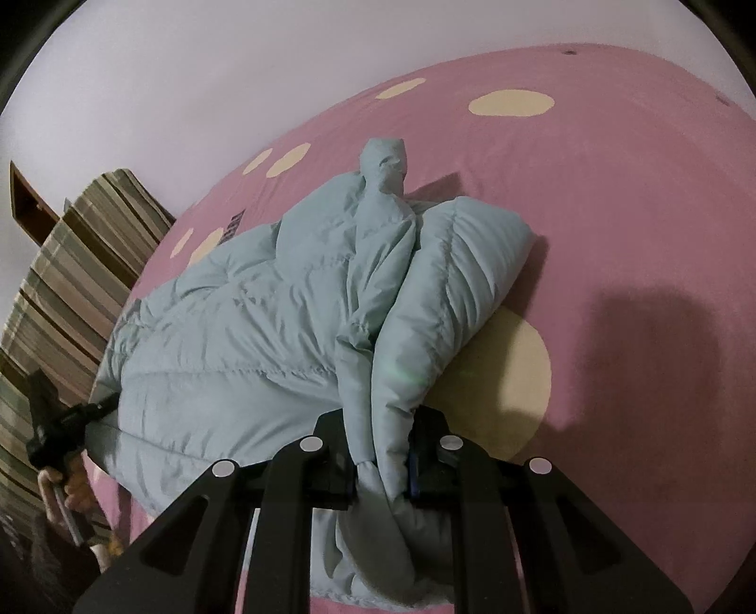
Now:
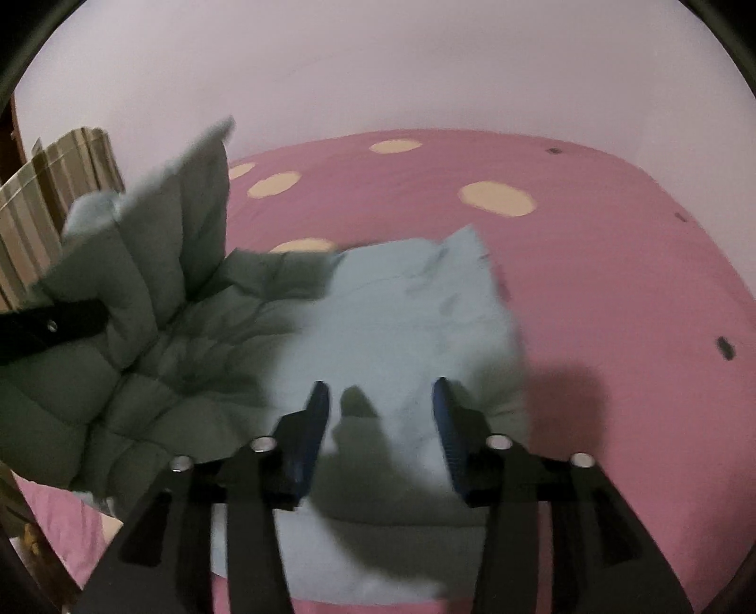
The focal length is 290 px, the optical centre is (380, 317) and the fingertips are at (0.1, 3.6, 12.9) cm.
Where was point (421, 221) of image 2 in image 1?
[425, 146]
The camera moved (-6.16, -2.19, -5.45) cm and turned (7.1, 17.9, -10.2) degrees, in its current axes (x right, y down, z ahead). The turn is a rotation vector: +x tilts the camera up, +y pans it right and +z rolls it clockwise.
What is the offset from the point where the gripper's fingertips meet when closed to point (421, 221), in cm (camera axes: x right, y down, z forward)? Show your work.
Same point in image 1: (425, 146)
Lens distortion: too large to triangulate
Depth ≈ 34.0 cm
Right of the camera ≈ 5.0 cm
Down from the camera ≈ -11.8 cm
From the fingertips = (right, down, depth) − fingertips = (5.0, -11.8, 34.0) − (0.1, 3.6, 12.9) = (4.9, -15.4, 21.1) cm
Would the fingertips close on that exact spot? no
